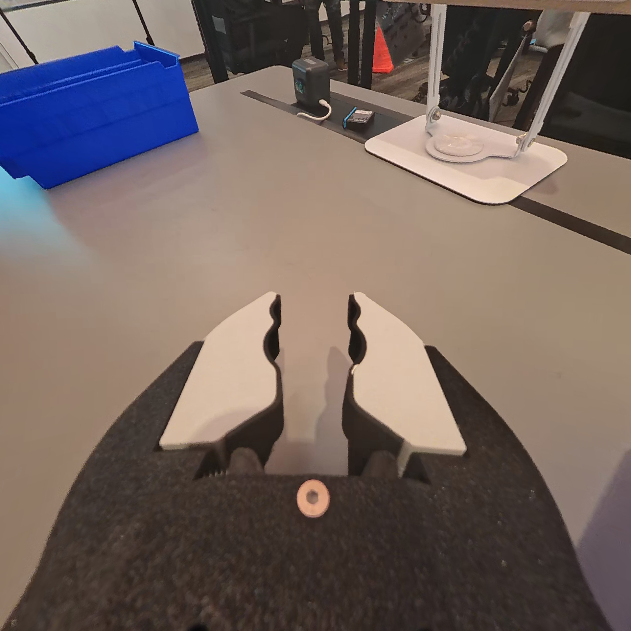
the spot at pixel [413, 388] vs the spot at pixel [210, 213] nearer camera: spot at pixel [413, 388]
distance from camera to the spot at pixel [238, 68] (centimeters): 195.9
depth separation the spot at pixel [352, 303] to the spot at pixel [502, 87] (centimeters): 102.2
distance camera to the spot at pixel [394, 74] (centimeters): 289.1
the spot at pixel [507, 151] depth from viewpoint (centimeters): 34.8
